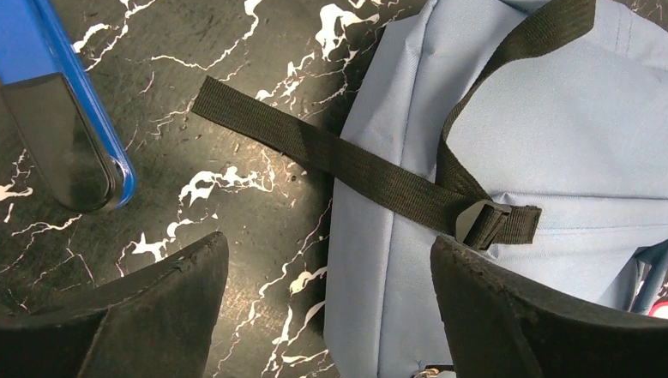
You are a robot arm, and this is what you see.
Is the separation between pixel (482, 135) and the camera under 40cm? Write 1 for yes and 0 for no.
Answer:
1
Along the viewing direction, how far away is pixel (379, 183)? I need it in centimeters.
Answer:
about 23cm
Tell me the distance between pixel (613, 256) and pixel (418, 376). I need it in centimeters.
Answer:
about 20cm
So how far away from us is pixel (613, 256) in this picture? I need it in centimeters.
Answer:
about 31cm
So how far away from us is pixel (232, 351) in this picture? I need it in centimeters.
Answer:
about 27cm
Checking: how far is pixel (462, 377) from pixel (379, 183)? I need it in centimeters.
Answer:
about 13cm
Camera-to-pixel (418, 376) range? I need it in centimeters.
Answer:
about 24cm
